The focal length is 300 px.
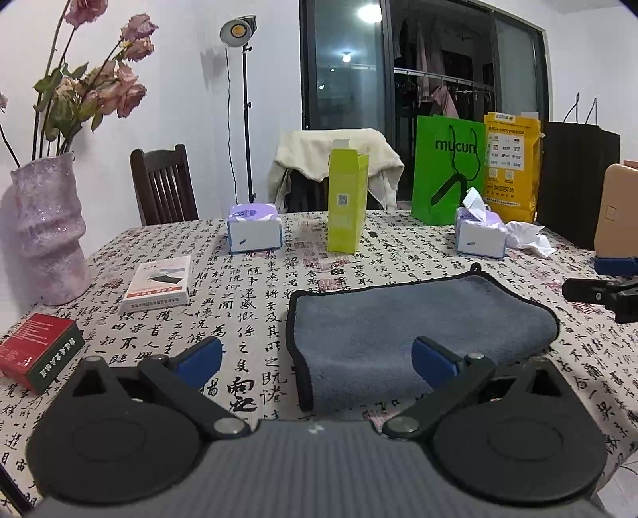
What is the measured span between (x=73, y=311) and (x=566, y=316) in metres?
0.734

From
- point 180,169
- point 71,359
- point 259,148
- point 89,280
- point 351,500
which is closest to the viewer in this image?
point 351,500

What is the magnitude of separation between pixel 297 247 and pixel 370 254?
138 millimetres

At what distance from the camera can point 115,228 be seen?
2.293 feet

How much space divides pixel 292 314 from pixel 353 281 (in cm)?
14.4

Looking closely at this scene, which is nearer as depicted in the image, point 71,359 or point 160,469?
point 160,469

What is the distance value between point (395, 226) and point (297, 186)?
0.877 m

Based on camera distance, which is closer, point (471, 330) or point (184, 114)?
point (471, 330)

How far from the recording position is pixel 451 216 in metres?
0.687

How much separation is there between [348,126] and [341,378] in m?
2.153

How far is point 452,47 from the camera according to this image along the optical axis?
2593mm

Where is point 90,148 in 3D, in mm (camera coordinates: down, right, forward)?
(-293, -568, 543)

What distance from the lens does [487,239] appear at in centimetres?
48.9

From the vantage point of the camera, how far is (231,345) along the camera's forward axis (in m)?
0.301

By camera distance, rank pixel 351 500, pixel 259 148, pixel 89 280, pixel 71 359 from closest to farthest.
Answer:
pixel 351 500 < pixel 71 359 < pixel 89 280 < pixel 259 148

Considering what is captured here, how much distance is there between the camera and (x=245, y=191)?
1.833 m

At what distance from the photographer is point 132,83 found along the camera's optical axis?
306 mm

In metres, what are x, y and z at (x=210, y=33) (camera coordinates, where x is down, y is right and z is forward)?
(-1.464, -0.673, 1.360)

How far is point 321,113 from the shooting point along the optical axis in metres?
1.976

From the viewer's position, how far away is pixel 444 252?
0.531 m

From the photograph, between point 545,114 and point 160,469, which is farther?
point 545,114

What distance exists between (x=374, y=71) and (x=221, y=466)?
7.840 ft

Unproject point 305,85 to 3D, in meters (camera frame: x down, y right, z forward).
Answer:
(-1.265, -0.082, 1.819)
